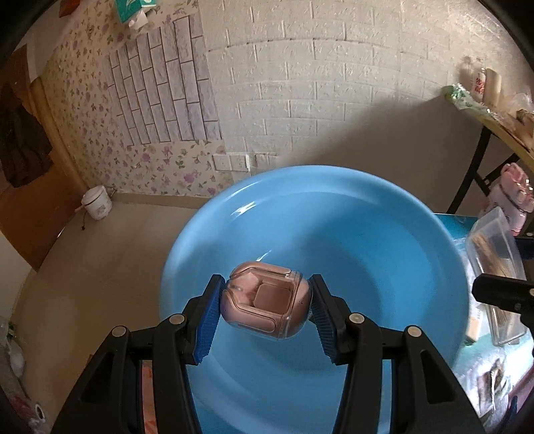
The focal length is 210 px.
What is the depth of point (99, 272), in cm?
95.2
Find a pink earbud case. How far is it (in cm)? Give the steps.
Location: (265, 299)
Edges: (226, 286), (309, 312)
Size in the image = sqrt((309 - 226)**2 + (312 - 286)**2) = 87 px
Physical size ~ 4.4 cm
Distance = focal length * physical size / size in the image = 210 * 4.4 / 87 = 10.6 cm
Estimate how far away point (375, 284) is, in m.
0.20
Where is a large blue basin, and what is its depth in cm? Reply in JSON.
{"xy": [384, 214], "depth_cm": 20.0}
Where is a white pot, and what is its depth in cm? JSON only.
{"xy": [97, 202], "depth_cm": 115.2}
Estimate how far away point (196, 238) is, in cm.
17.3
